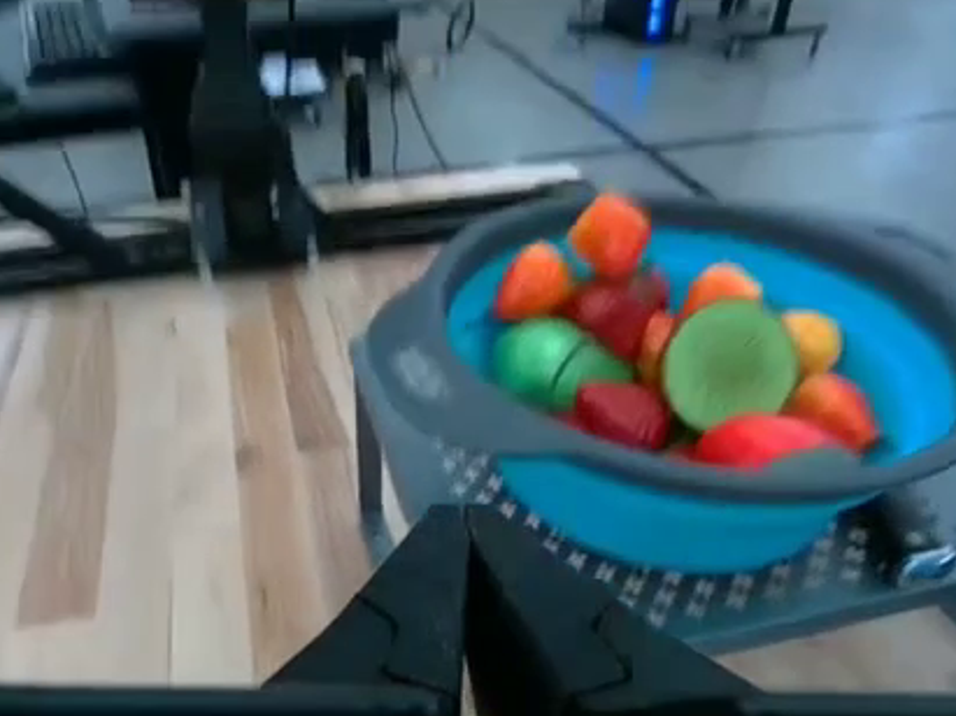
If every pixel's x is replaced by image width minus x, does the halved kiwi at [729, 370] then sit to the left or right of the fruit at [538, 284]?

Left

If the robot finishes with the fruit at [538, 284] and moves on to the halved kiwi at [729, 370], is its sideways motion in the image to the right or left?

Right

